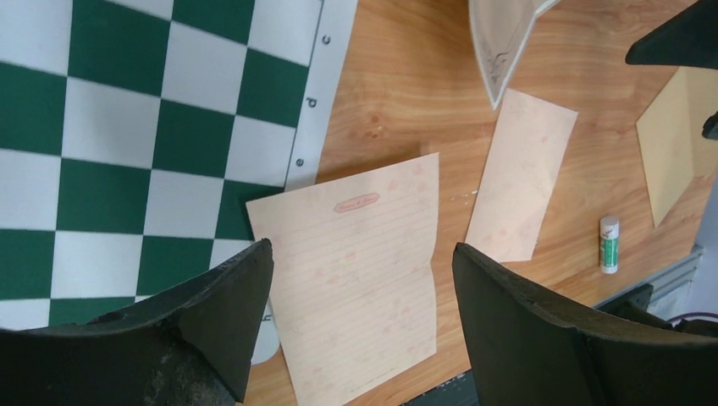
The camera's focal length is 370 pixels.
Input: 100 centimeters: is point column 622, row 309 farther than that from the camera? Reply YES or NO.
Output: NO
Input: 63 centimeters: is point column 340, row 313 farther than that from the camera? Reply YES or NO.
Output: NO
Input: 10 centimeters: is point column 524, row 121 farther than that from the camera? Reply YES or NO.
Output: YES
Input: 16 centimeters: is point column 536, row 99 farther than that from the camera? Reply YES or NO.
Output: YES
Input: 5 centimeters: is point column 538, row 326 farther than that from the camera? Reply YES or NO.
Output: YES
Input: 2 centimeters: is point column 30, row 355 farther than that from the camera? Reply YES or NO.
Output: YES
